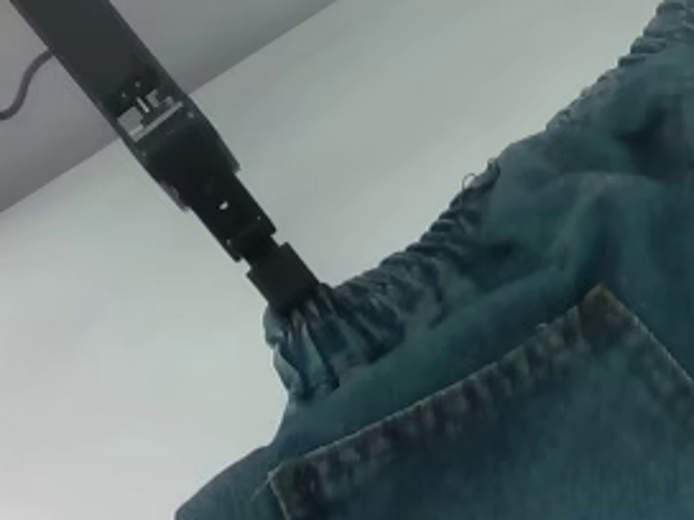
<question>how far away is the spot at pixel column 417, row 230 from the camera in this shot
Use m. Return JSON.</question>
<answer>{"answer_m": 0.604}</answer>
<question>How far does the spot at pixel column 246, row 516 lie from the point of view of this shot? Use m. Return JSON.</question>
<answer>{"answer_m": 0.498}</answer>
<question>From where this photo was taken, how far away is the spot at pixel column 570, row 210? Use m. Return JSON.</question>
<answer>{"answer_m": 0.538}</answer>
